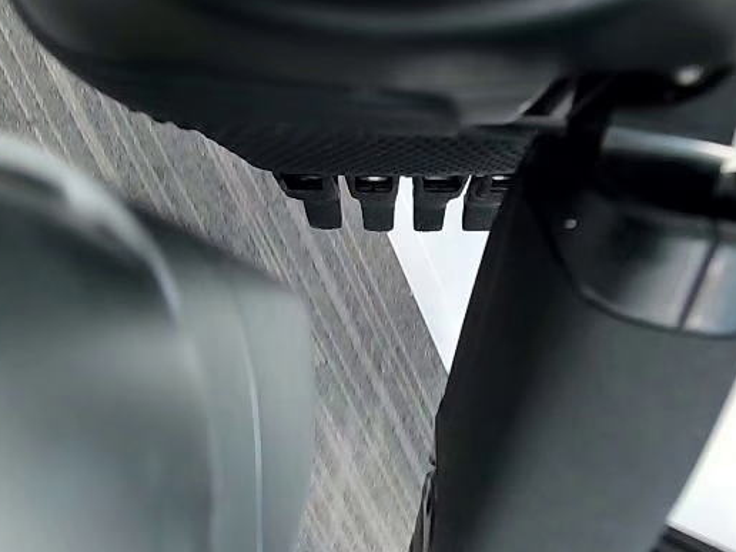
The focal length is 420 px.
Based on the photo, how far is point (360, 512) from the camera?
1.798 ft

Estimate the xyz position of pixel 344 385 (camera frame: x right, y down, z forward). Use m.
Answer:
(-0.030, 0.145, 0.557)

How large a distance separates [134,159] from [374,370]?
377 millimetres

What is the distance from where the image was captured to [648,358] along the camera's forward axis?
0.04 m

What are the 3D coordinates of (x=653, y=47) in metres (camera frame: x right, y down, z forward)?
(0.027, -0.022, 0.040)

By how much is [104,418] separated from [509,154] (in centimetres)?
17.9

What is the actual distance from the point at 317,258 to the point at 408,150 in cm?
49.0

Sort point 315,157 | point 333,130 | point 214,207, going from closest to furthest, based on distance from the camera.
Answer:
point 333,130, point 315,157, point 214,207

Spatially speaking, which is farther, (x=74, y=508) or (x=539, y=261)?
(x=74, y=508)

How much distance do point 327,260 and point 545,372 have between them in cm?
53.3

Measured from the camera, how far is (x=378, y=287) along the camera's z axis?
0.58m

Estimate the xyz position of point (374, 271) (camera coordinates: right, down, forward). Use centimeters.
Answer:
(1.0, -0.6, 58.4)

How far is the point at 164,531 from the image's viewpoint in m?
0.16

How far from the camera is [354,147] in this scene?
0.08 metres

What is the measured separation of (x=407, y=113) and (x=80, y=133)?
22.11 inches

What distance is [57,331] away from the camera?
0.577 feet

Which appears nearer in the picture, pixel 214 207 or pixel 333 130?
pixel 333 130

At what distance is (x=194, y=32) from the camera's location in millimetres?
45

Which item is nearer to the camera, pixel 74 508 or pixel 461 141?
pixel 461 141

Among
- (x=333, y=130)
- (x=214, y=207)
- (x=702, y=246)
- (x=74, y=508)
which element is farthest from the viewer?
(x=214, y=207)

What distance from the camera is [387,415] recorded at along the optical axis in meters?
0.57

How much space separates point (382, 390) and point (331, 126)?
543 mm

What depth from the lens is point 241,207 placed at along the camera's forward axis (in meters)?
0.54
